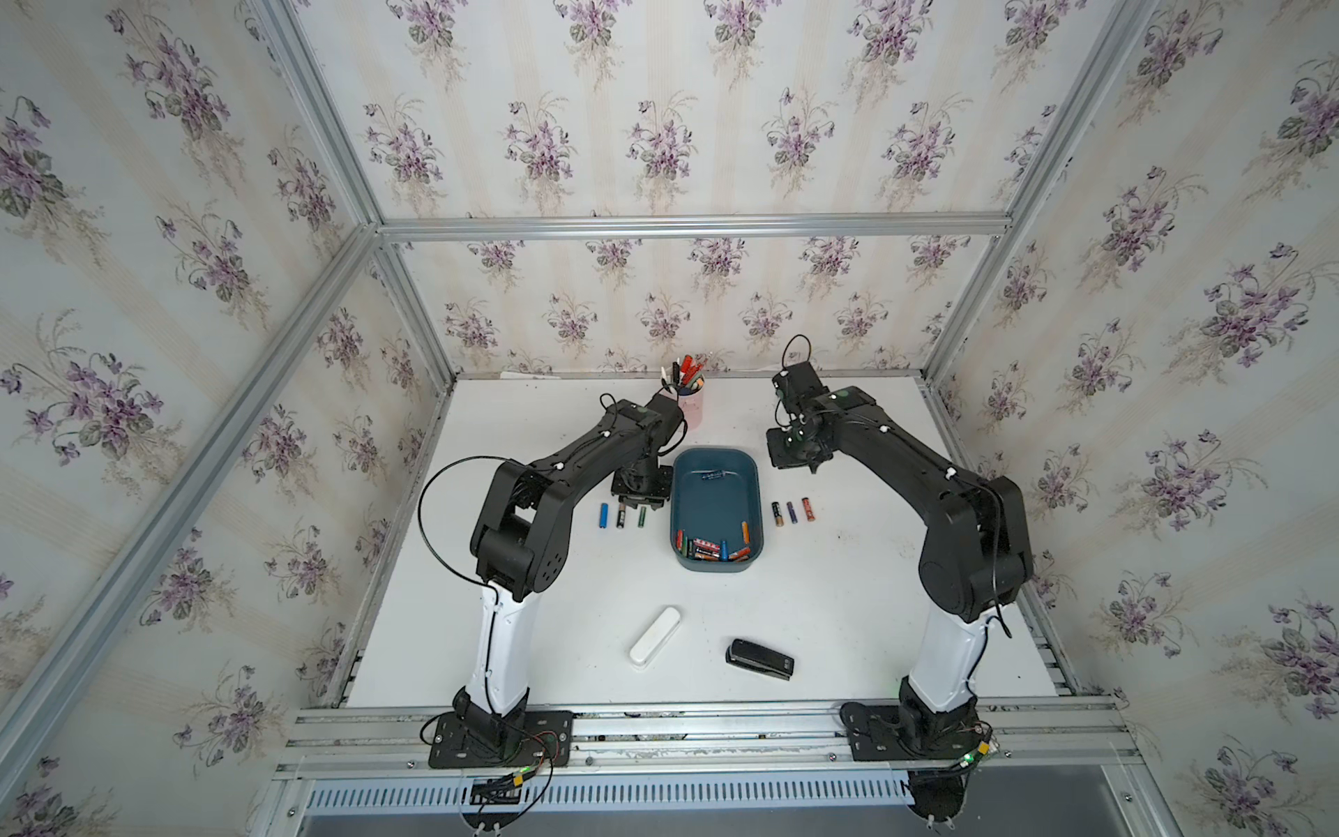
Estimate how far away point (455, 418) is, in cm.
116.4
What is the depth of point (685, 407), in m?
1.056
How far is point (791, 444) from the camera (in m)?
0.804
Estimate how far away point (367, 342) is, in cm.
95.3
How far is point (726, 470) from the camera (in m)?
1.043
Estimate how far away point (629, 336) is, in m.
1.190
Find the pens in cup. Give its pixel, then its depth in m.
(685, 378), 1.086 m
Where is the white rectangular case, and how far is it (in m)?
(644, 649), 0.796 m
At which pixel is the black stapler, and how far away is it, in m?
(740, 652), 0.791 m
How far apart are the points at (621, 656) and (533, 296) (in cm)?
74.7
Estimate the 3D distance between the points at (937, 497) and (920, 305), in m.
0.760
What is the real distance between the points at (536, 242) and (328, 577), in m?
0.709
